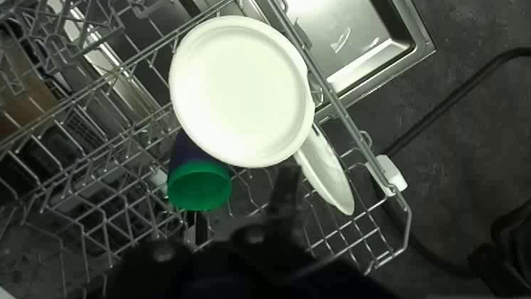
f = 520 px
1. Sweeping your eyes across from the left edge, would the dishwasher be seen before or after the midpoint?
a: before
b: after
a
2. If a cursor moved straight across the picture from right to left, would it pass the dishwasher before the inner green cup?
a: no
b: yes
a
